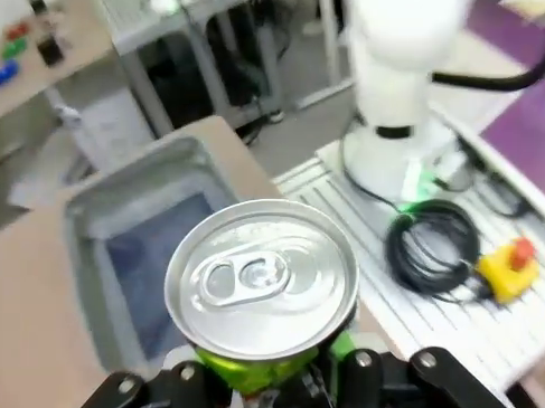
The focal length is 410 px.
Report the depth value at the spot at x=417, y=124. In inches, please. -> 22.0
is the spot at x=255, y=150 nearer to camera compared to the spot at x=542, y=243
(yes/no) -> No.
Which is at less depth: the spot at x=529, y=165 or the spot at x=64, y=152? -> spot at x=529, y=165
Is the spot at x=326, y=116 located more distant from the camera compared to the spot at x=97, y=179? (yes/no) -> Yes.
